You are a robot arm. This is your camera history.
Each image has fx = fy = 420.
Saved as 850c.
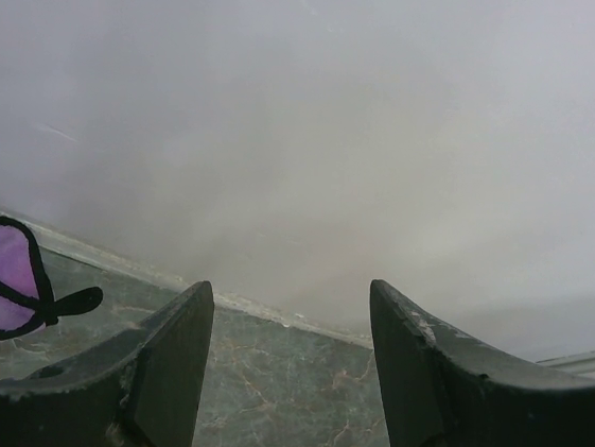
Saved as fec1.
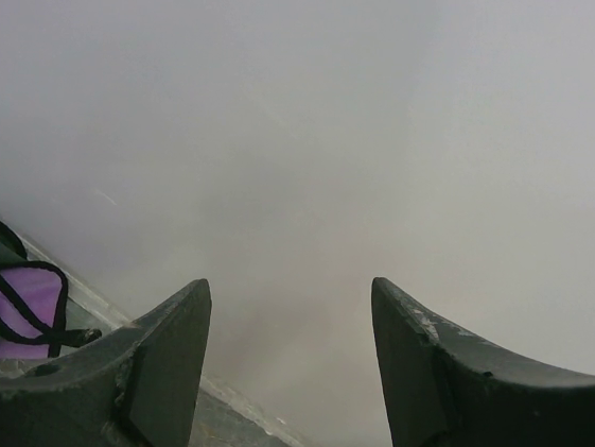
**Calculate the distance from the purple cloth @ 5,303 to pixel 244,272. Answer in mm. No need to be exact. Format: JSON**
{"estimate_mm": 217}

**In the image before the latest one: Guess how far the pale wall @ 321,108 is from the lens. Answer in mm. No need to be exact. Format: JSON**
{"estimate_mm": 245}

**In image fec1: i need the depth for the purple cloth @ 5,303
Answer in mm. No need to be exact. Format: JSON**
{"estimate_mm": 367}

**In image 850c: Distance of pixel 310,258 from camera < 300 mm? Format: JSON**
{"estimate": false}

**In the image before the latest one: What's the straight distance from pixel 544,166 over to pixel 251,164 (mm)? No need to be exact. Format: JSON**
{"estimate_mm": 200}

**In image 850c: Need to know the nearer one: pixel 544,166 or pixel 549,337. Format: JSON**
{"estimate": "pixel 544,166"}

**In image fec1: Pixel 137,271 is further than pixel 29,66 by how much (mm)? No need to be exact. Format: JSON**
{"estimate_mm": 88}

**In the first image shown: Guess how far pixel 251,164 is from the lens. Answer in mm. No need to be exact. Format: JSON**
{"estimate_mm": 284}

